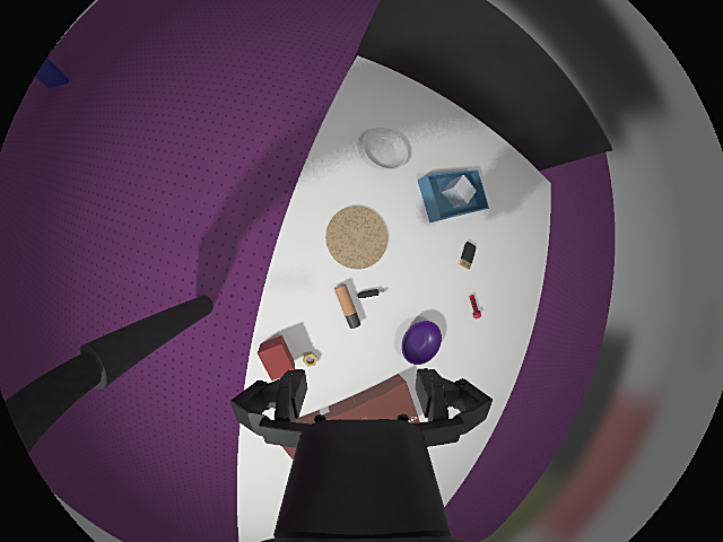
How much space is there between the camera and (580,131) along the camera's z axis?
33.3 centimetres

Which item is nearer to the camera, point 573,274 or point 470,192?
point 470,192

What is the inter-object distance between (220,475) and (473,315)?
1.658 m

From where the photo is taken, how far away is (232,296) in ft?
3.030

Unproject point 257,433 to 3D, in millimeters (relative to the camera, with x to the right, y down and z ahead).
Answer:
(-53, 82, 92)

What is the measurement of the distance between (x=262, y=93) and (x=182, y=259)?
913 mm

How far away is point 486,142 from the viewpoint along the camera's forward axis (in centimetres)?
43.0

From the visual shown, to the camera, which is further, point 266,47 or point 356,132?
point 266,47

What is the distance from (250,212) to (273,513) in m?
1.064

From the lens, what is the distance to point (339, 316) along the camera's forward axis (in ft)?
1.142

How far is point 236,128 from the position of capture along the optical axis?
0.884 metres

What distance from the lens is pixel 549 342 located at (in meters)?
1.631

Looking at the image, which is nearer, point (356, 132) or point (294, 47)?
point (356, 132)

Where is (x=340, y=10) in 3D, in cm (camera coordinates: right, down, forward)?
(-15.4, -192.4, 97.4)

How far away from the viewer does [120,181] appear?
0.699 metres

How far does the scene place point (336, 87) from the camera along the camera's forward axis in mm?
1012

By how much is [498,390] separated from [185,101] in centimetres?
177.9
